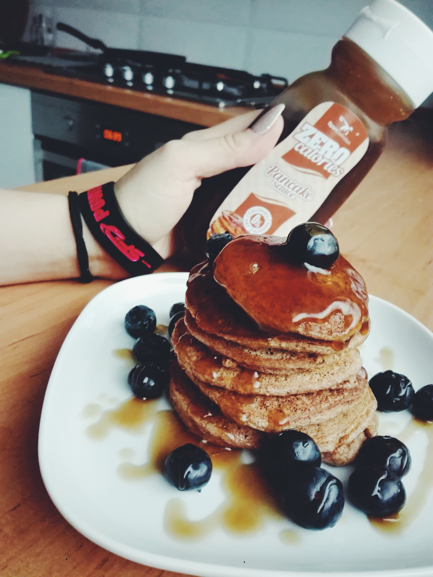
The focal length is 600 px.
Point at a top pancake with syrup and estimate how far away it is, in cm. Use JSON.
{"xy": [292, 290], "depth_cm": 19.9}
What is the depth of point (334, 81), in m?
0.28
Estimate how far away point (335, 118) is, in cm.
27.9
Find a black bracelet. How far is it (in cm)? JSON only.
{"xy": [116, 232], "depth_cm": 30.4}
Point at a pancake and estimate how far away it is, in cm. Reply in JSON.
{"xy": [242, 436], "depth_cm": 21.5}
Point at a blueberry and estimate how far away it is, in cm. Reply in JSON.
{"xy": [314, 498], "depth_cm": 18.7}
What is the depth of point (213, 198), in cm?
31.4
